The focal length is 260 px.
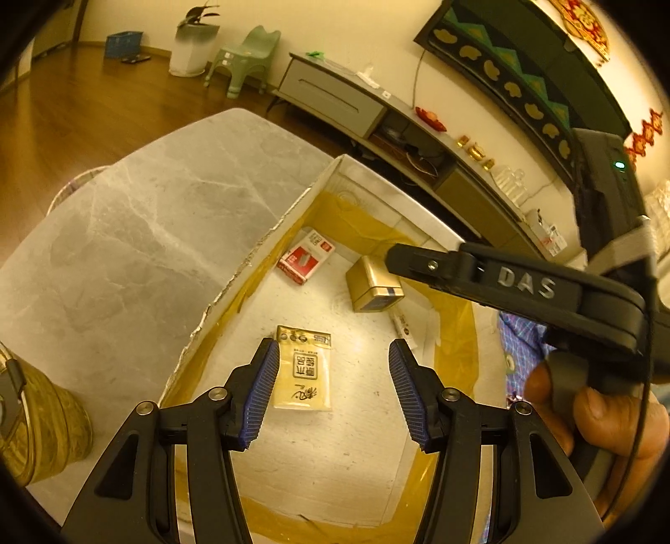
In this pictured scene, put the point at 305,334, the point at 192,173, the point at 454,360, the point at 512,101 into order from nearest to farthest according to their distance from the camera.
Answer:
the point at 305,334 → the point at 454,360 → the point at 192,173 → the point at 512,101

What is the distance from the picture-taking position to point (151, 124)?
3.177ft

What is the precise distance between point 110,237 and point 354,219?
0.944 feet

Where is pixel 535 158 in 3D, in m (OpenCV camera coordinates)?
(1.384, -0.804, 1.200)

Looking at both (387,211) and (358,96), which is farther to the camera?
(358,96)

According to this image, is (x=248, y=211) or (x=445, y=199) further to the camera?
(x=445, y=199)

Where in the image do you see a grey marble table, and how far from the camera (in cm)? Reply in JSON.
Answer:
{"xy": [147, 234], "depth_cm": 23.1}

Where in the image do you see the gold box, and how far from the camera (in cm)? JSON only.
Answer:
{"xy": [373, 285], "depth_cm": 27.9}

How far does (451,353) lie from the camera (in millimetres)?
275

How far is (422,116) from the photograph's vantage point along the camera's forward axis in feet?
4.16

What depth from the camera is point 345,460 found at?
0.20m

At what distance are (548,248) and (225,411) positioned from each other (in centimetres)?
216.7

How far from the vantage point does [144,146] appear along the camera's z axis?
0.929 feet

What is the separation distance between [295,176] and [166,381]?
1.136ft

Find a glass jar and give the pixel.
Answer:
(46, 419)

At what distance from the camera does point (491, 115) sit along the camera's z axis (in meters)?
1.17

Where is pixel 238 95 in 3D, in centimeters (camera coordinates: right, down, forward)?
(-64.6, -126.2, 137.7)

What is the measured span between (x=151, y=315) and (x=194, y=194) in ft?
0.55

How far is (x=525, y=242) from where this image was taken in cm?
127.7

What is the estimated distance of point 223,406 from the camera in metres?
0.07
